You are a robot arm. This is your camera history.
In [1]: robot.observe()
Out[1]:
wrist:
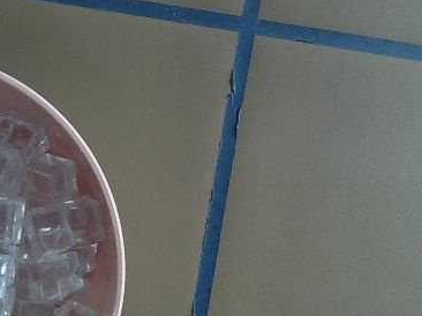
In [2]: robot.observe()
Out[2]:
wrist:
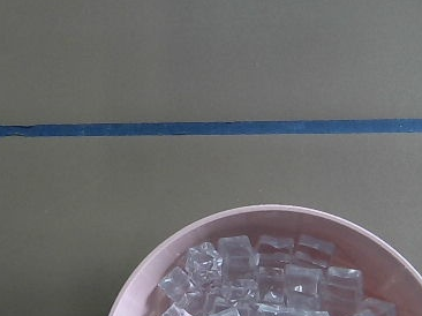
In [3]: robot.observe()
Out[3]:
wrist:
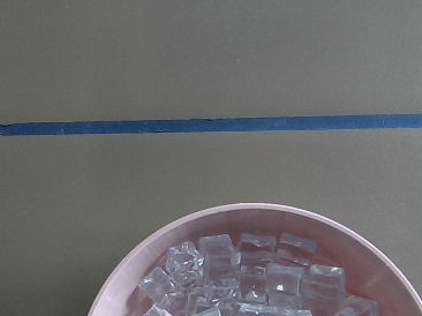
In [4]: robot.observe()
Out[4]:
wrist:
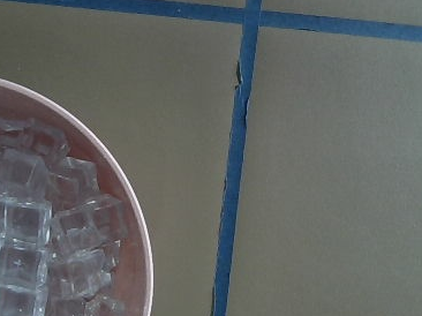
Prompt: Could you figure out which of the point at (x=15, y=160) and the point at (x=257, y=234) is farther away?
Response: The farther one is the point at (x=257, y=234).

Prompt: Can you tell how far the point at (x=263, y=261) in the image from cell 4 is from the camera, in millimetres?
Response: Roughly 357 millimeters from the viewpoint.

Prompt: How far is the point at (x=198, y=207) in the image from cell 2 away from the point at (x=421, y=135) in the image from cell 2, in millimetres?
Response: Looks like 171 millimeters.

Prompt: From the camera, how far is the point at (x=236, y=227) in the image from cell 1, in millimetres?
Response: About 340 millimeters from the camera.

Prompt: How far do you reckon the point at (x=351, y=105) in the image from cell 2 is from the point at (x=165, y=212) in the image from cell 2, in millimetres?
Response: 161 millimeters

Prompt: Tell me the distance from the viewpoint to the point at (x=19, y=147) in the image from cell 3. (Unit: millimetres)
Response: Close to 416 millimeters.

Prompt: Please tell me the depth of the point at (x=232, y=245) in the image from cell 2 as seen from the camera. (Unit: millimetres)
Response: Roughly 346 millimeters.

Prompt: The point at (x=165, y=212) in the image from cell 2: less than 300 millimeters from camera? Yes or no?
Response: No

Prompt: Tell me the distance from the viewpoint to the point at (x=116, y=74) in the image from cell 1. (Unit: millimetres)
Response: Roughly 343 millimeters.

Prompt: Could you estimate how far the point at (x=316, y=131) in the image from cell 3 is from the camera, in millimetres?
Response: I'd estimate 403 millimeters.

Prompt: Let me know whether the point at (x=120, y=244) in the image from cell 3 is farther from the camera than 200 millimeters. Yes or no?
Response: Yes

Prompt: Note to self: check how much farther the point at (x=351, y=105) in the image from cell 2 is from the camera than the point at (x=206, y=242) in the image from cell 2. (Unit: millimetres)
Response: The point at (x=351, y=105) in the image from cell 2 is farther by 67 millimeters.

